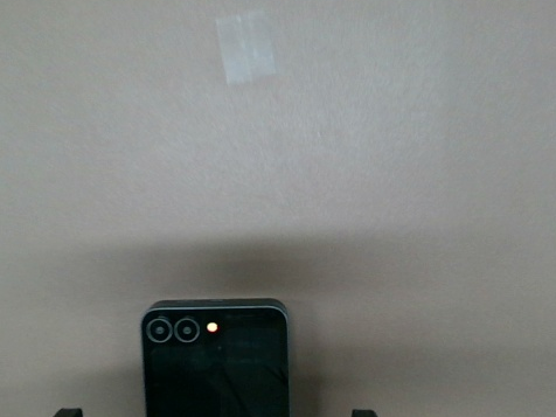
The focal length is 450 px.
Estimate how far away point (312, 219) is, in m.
0.22
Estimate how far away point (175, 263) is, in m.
0.22
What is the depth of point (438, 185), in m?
0.21
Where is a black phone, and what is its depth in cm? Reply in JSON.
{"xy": [215, 354], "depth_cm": 20.9}
